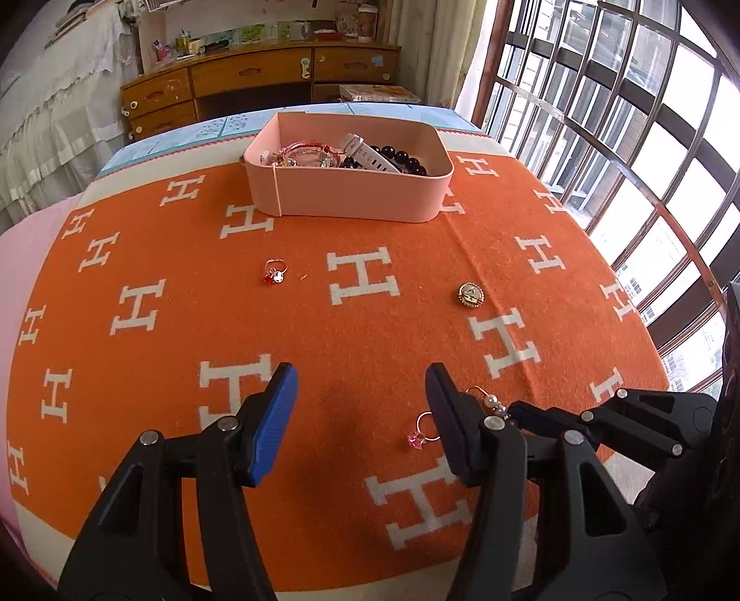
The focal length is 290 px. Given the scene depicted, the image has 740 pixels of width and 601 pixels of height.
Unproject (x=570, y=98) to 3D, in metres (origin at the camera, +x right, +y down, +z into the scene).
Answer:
(0.543, -0.501, 0.462)

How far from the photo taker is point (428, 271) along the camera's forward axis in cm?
20.2

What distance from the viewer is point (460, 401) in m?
0.088

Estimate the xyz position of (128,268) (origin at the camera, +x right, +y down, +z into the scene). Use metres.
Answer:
(-0.200, -0.019, 0.182)

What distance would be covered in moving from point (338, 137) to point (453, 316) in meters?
0.235

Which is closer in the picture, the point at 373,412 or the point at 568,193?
the point at 373,412

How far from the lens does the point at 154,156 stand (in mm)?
300

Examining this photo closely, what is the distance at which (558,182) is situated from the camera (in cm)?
133.3

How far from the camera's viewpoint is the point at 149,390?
13.1cm

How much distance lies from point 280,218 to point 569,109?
780mm

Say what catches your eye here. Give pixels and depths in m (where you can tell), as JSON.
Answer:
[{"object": "wooden dresser", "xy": [278, 79], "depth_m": 0.854}, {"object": "barred window", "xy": [625, 116]}, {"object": "gold round brooch", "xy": [471, 295], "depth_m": 0.187}, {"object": "red-stone ring", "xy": [276, 273]}, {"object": "pink-stone ring", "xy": [419, 437]}, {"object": "pink box", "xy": [347, 192], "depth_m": 0.209}]

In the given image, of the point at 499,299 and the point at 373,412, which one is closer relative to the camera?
the point at 373,412

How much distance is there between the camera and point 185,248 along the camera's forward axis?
0.653 ft

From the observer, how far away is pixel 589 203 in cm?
146.1

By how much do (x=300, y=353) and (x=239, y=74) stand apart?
117.0 cm

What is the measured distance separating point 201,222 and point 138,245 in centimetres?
6.9

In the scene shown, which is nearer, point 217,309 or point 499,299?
point 217,309

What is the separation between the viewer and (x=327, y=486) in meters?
0.116
